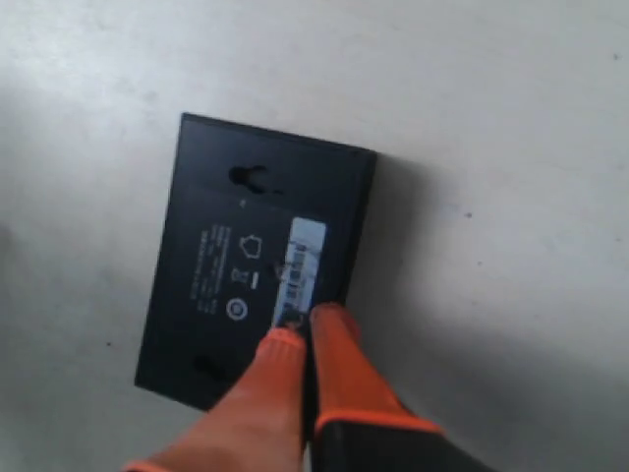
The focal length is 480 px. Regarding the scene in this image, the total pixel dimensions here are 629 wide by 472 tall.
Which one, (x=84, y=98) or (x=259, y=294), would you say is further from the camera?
(x=84, y=98)

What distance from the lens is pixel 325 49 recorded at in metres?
0.145

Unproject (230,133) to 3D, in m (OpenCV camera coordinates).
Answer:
(-0.022, -0.022, 0.132)

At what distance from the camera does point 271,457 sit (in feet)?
0.199

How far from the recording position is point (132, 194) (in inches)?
6.52

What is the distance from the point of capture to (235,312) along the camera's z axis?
133 mm

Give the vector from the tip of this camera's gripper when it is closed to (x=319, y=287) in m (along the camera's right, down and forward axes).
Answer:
(0.002, -0.013, 0.006)

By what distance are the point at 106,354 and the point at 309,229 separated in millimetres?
98

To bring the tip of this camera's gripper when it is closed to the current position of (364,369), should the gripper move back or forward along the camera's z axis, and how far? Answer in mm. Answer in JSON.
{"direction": "back", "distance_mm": 31}

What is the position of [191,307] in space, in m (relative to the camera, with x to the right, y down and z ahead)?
(-0.035, 0.026, 0.138)

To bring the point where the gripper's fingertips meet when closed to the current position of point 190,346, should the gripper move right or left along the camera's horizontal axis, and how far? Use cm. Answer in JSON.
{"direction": "left", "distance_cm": 3.4}

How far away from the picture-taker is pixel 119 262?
169mm

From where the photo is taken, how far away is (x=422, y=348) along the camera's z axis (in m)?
0.145

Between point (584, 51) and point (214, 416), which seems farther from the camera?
point (584, 51)

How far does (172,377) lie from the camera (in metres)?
0.141

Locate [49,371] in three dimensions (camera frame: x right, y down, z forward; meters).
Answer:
(-0.097, 0.058, 0.181)

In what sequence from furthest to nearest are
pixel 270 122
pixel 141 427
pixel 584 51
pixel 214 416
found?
pixel 141 427, pixel 270 122, pixel 584 51, pixel 214 416

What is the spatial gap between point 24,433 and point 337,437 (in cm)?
17.3

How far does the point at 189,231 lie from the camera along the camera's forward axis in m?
0.136

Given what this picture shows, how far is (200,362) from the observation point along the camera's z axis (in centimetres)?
13.8

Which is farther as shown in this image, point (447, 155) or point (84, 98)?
point (84, 98)

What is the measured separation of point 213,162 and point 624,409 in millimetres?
130

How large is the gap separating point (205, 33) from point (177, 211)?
0.059 meters

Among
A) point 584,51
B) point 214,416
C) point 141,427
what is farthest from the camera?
point 141,427

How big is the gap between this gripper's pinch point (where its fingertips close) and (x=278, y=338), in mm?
24

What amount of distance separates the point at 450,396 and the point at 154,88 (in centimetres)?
13.4
